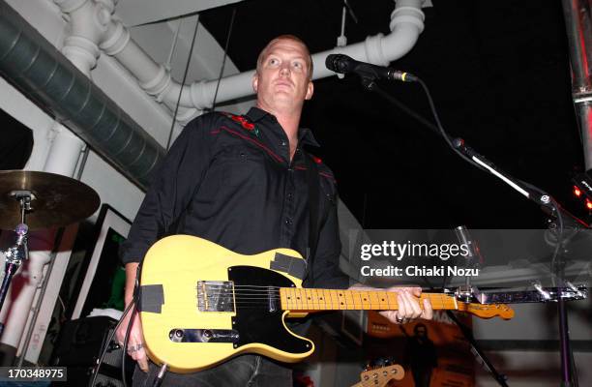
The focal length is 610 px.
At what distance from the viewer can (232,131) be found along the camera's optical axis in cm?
264

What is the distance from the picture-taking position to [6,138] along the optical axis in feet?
15.2

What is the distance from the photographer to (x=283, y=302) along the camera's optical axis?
2.30m

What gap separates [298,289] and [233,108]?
5.56 metres

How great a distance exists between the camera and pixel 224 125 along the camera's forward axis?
8.75ft

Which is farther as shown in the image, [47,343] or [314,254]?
[47,343]

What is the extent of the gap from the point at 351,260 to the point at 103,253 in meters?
5.03

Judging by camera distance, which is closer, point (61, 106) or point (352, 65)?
point (352, 65)

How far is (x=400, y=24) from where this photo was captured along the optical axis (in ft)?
18.4

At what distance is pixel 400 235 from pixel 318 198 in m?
7.91

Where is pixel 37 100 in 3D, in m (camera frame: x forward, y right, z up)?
(4.64, -1.95, 0.70)

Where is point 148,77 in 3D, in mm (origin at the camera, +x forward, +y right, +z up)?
(6301, -1512, 1185)

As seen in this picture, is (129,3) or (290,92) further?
(129,3)

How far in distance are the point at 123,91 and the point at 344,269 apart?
16.0ft

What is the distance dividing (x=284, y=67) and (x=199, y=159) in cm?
75

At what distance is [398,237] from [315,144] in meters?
7.70

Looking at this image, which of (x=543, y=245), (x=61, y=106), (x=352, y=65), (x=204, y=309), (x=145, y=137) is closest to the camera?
(x=204, y=309)

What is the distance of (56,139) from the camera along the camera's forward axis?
17.0 feet

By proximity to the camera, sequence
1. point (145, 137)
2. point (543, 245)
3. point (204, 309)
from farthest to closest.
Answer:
point (543, 245), point (145, 137), point (204, 309)

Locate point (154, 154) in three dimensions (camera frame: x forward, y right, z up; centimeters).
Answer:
(564, -130, 36)

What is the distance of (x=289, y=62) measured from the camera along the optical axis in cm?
303

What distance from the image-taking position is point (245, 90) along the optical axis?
650cm

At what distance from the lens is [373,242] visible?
10.8 meters
